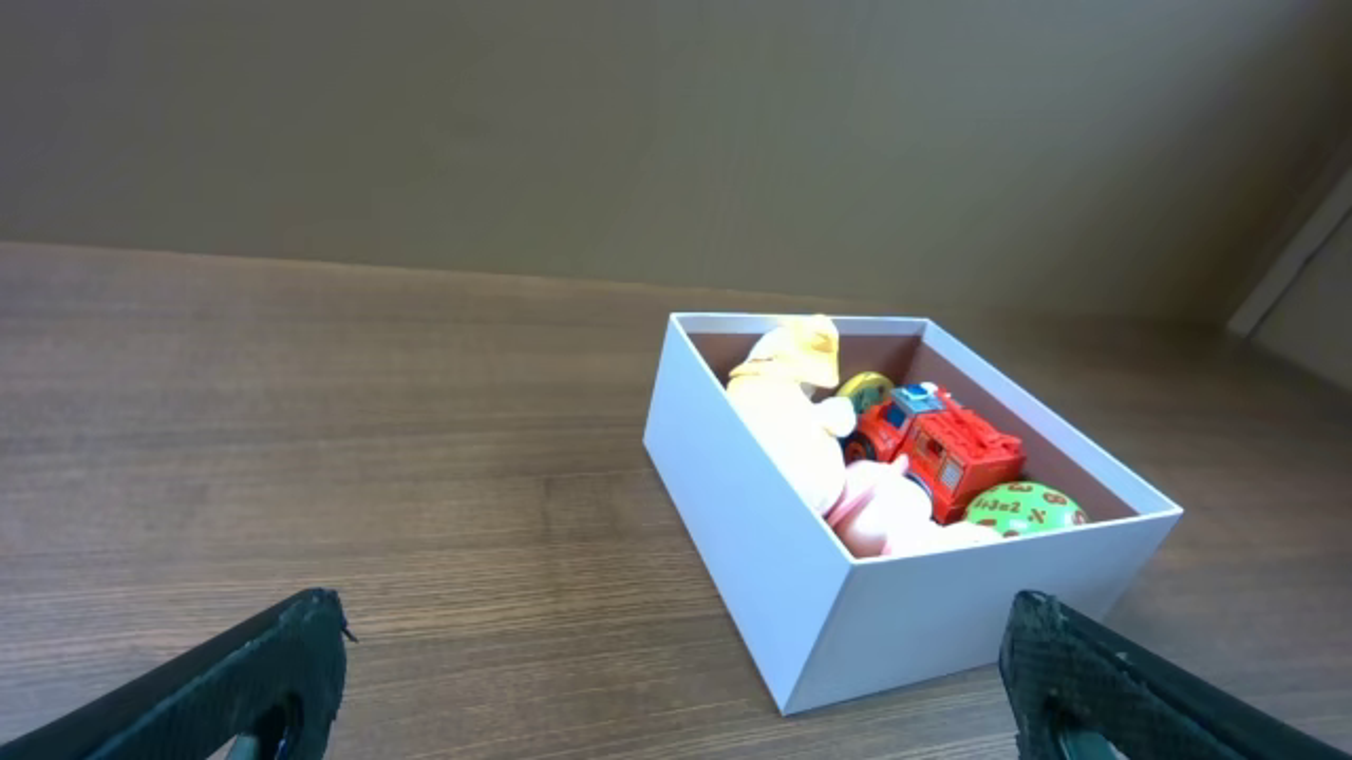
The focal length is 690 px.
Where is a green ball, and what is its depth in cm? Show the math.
Location: (1021, 507)
Endpoints: (965, 516), (1072, 501)
Size in the image = sqrt((1072 - 965)**2 + (516 - 501)**2) = 108 px
Real size ~ 5.1 cm
Distance from the camera = focal length * real size / size in the image = 690 * 5.1 / 108 = 32.6 cm
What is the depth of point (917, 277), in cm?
74.6
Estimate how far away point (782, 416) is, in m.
0.351
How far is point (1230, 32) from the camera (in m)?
0.682
